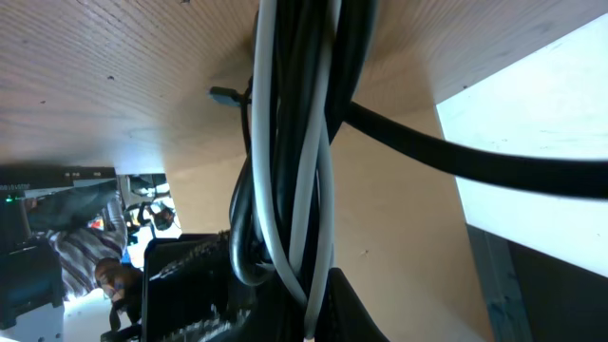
> In three-dimensional space, how far apart are the point at (338, 112) and the point at (429, 285) (cm)?
95.1 cm
> Out of the point at (234, 56) and the point at (293, 88), which one is the farther away?
The point at (234, 56) is farther.
> Along the viewing direction, how far away is the point at (338, 112) (cm)?
I'd say 9.3 cm.
